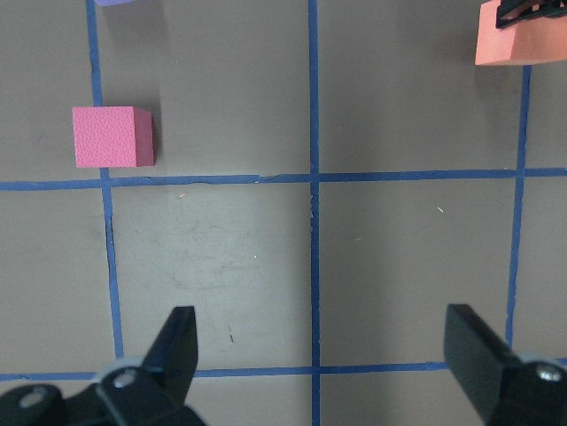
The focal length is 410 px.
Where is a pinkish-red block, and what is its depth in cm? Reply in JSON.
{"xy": [112, 135], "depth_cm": 40.9}
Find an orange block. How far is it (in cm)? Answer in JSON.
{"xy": [536, 40], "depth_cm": 38.5}
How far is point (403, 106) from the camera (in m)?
0.468
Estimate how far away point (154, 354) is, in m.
0.111
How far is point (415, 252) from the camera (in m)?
0.494
